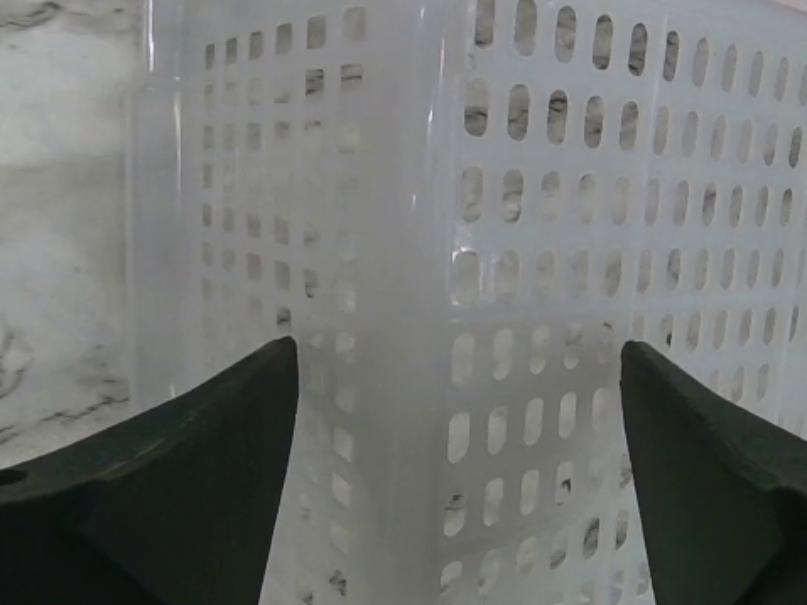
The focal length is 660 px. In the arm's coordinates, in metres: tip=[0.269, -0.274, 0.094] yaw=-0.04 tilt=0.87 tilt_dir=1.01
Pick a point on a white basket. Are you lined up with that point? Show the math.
White basket: at (740, 181)
Spot straight below the gripper: (458, 357)
Offset right in the picture ≈ 0.069 m
Offset up in the picture ≈ 0.040 m
Picture right, in the arm's axes = (cos(yaw), sin(yaw)) = (cos(-0.04), sin(-0.04)) = (0.999, -0.040)
Picture up, in the arm's axes = (-sin(yaw), cos(yaw)) = (0.040, 0.999)
Move = offset right · picture right + offset up · picture up = 0.069 · (0.999, -0.040) + 0.040 · (0.040, 0.999) = (0.071, 0.037) m
Target = tip + move = (0.269, -0.274) + (0.071, 0.037) = (0.340, -0.237) m
Length of the move = √(0.071² + 0.037²) = 0.080 m
Lined up (within 0.02 m)? 0.080 ≥ 0.02, so no
